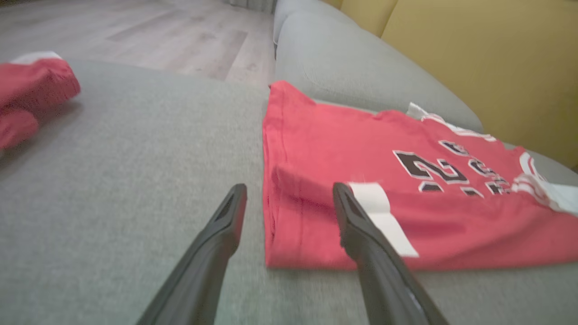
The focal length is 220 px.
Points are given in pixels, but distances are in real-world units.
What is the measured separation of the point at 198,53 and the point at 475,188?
1544 mm

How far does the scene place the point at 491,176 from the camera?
252mm

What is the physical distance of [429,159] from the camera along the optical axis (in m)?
0.25

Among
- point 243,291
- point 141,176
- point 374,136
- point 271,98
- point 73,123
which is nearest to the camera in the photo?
point 243,291

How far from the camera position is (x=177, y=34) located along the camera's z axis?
1.52 metres

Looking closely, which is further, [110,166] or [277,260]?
[110,166]

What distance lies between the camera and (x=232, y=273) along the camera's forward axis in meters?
0.12

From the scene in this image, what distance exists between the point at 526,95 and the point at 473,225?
0.65 meters

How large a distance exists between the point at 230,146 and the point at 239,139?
13 millimetres

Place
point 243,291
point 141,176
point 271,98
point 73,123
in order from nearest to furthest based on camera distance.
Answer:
point 243,291 < point 141,176 < point 73,123 < point 271,98

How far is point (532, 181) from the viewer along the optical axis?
0.24m

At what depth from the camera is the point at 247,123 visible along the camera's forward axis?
8.96 inches

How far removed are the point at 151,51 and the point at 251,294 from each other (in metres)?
1.52

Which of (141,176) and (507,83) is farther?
(507,83)

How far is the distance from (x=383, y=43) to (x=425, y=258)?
1145 millimetres

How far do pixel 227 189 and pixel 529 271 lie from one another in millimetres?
250

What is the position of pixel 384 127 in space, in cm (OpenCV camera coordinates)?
(12.9, -6.1, 29.6)

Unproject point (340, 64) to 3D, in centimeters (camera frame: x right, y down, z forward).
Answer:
(13.4, -28.1, 57.0)

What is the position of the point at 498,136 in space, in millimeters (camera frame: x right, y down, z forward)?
(598, -104, 608)

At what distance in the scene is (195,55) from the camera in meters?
1.31

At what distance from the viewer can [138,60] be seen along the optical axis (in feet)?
3.61

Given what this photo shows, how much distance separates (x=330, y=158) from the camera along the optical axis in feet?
0.70

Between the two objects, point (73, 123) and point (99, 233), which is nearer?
point (99, 233)
